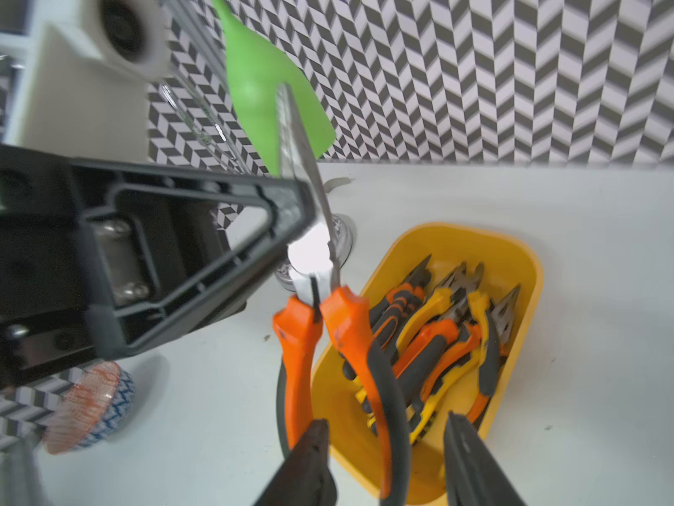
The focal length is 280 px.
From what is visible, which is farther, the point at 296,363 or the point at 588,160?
the point at 588,160

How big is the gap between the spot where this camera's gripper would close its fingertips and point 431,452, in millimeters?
211

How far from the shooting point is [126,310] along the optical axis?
101mm

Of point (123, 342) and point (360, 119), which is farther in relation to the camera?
point (360, 119)

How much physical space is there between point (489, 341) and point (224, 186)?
233mm

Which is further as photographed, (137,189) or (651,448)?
(651,448)

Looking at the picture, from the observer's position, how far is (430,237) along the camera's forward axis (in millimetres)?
349

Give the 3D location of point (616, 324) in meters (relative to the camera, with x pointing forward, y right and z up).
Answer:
(0.246, 0.267, -0.063)

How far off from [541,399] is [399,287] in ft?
0.544

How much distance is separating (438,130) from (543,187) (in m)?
0.183

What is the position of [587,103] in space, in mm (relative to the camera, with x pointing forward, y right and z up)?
(323, 305, 170)

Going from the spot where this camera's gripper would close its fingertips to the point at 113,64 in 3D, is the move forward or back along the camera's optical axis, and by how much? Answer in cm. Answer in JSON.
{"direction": "forward", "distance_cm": 3.0}

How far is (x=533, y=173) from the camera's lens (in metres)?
0.401

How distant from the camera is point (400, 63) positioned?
430 mm

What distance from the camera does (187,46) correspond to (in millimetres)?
622

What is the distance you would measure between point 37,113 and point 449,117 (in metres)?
0.465

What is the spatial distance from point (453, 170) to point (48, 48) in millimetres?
477

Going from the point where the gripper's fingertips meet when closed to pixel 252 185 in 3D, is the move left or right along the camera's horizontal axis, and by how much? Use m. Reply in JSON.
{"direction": "left", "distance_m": 0.041}

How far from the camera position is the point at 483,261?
31.0 cm

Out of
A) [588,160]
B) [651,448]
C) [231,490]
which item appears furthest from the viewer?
[588,160]

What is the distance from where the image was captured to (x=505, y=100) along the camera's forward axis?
377mm

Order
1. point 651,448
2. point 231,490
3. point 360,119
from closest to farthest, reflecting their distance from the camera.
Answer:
point 651,448
point 231,490
point 360,119

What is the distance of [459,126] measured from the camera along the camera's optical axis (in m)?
0.444

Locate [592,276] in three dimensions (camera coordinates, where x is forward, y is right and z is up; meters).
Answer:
(0.280, 0.274, -0.023)

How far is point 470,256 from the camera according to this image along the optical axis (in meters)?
0.322

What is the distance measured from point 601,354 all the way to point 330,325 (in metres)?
0.292

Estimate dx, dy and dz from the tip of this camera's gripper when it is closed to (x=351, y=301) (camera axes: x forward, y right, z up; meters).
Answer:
(0.000, -0.008, 0.038)
